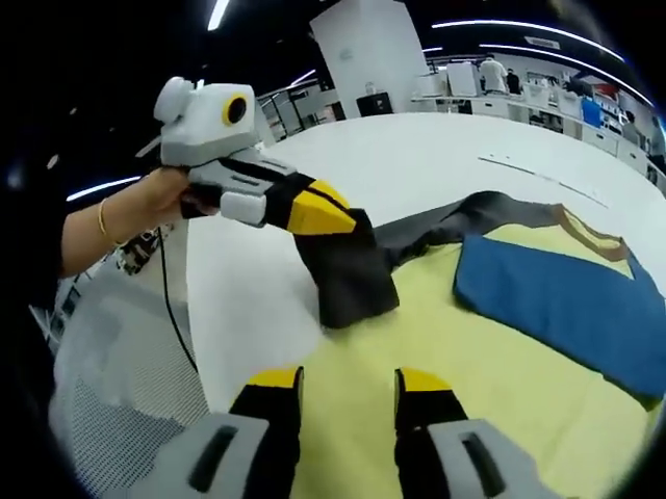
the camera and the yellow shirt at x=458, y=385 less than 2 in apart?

No.

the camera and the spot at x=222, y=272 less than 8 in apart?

No.

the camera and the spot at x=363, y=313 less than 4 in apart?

No.

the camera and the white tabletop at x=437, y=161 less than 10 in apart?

No.

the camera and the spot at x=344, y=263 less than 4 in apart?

No.

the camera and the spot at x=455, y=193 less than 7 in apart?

No.

